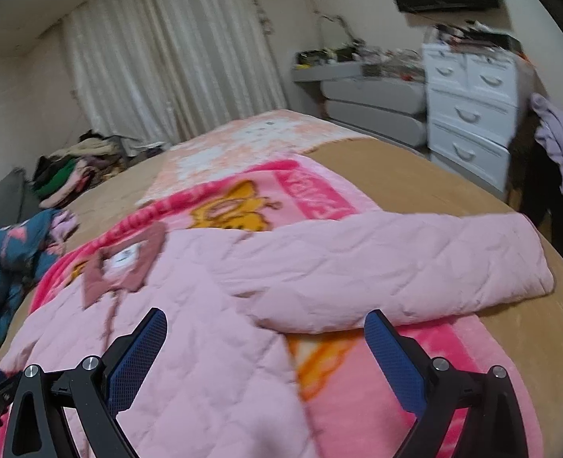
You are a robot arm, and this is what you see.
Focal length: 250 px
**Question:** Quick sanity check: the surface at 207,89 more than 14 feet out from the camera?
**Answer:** No

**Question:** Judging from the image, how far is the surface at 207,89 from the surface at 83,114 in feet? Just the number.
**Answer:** 5

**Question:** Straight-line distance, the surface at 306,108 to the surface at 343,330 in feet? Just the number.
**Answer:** 10

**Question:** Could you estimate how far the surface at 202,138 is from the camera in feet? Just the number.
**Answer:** 5

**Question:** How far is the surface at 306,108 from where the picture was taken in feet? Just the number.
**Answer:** 9

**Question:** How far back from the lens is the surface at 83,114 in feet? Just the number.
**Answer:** 6

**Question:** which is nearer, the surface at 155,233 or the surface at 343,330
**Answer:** surface at 343,330

